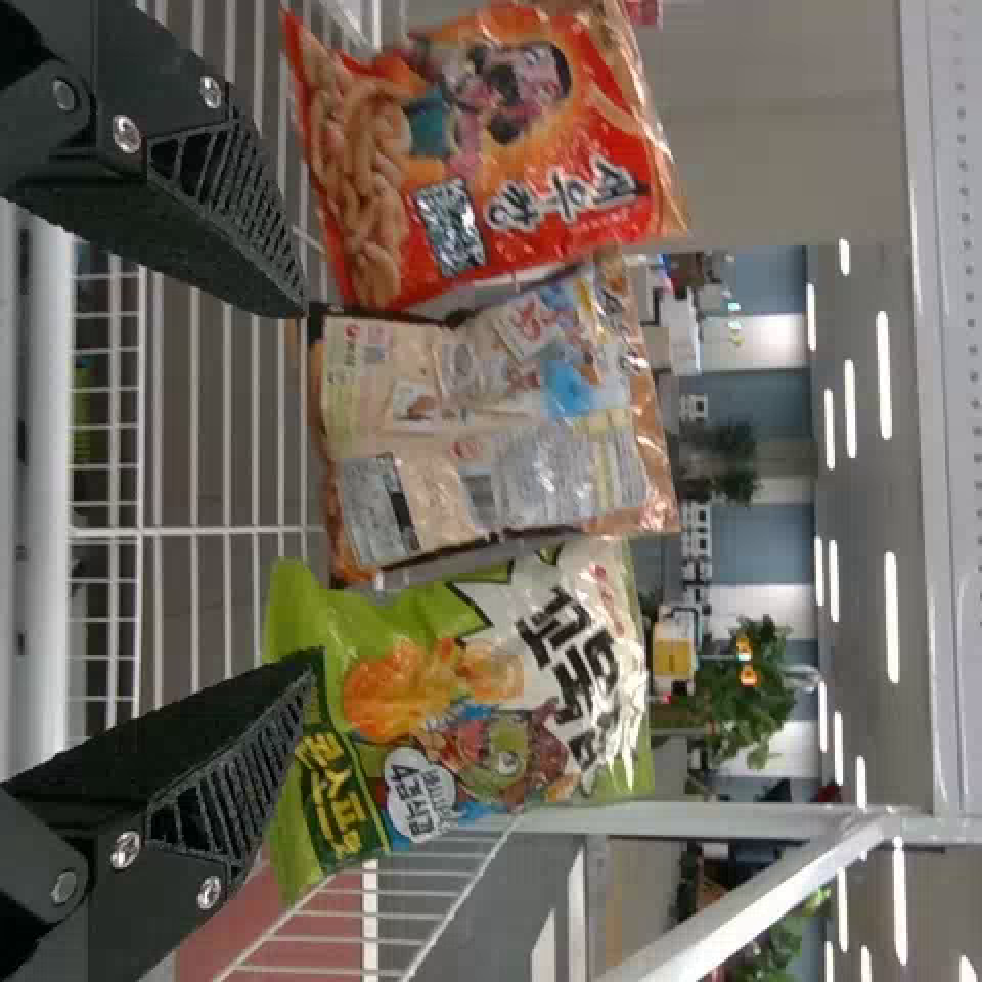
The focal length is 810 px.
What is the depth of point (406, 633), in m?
0.43
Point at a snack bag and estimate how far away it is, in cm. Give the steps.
Position in the image: (494, 148)
Edge pixels: (310, 169), (647, 91)
Size in the image = √((647 − 310)² + (169 − 91)²) = 346 px
Actual size ≈ 19.7 cm
Depth = focal length × actual size ÷ size in the image = 810 × 19.7 ÷ 346 = 46.1 cm
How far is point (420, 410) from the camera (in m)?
0.44
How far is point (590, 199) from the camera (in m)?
0.47
